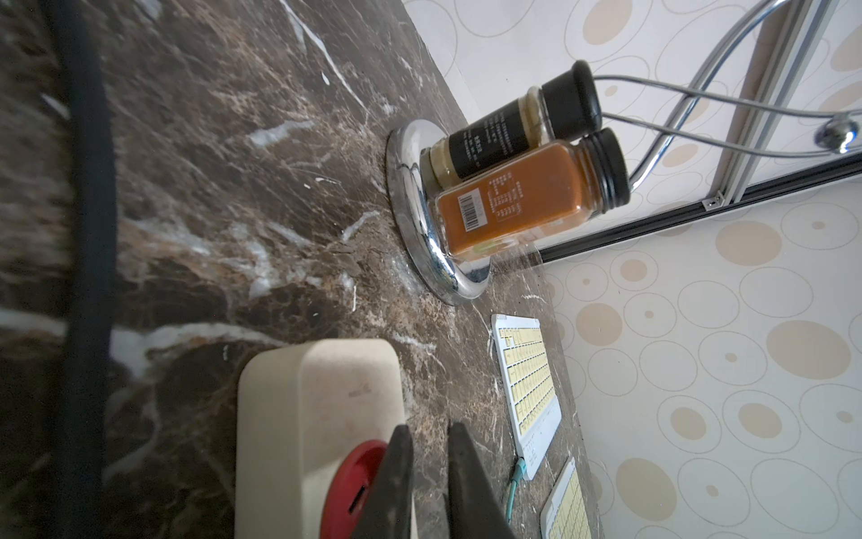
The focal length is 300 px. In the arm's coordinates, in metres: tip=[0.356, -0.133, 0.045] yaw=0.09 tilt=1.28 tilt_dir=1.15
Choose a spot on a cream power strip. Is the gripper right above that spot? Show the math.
Cream power strip: pixel (322, 400)
Going straight down, the gripper lands at: (329, 443)
Error right in the picture ≈ -0.031 m
Error up in the picture ≈ 0.008 m
Picture right, in the arm's axes = (cos(yaw), sin(yaw)) = (cos(0.09), sin(0.09)) = (0.996, 0.090)
Picture up, in the arm's axes = (-sin(yaw), cos(yaw)) = (-0.090, 0.996)
Move = error right * picture right + error up * picture up = -0.031 * (0.996, 0.090) + 0.008 * (-0.090, 0.996) = (-0.032, 0.005) m
Target = tip + move = (0.356, -0.133) + (-0.032, 0.005) = (0.324, -0.128) m
Distance to move = sqrt((-0.032)^2 + 0.005^2) = 0.032 m
Lined up (within 0.02 m)? 0.032 >= 0.02, so no
